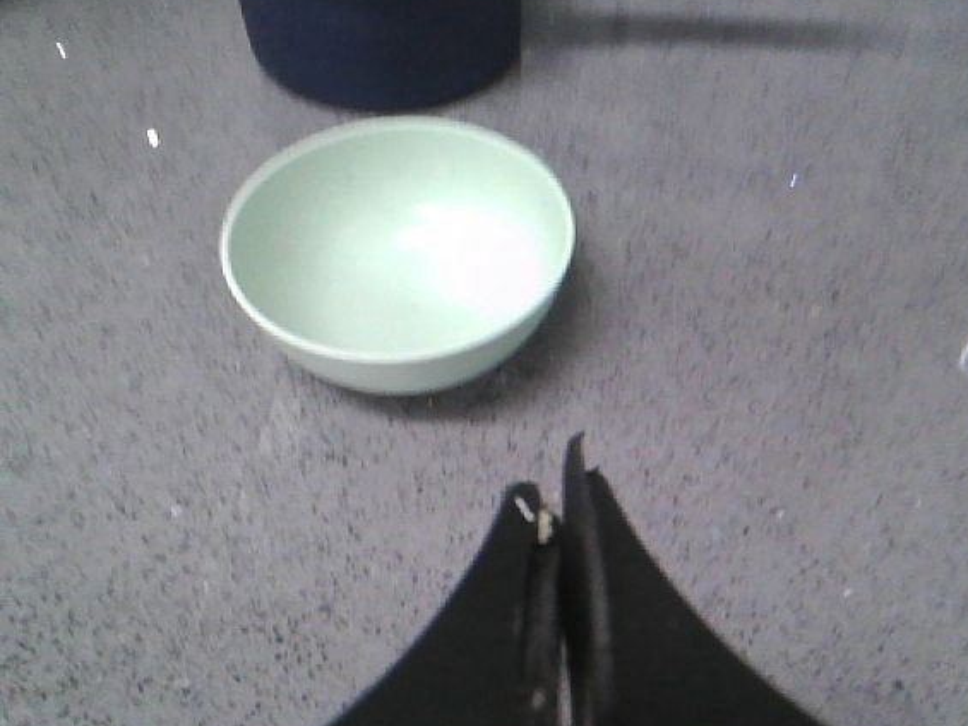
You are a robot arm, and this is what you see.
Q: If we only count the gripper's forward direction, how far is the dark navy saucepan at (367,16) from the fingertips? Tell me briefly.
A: It's 0.334 m.
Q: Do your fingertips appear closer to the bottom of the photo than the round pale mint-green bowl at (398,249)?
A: Yes.
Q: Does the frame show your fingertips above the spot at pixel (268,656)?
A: Yes.
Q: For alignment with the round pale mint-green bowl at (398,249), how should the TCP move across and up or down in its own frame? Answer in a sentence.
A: Move the gripper 0.072 m to the left and 0.038 m down.
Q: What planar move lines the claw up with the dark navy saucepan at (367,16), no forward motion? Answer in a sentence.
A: Move the gripper 0.090 m to the left and 0.062 m up.
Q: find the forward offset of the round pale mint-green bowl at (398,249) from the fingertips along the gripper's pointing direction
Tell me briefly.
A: 0.278 m.
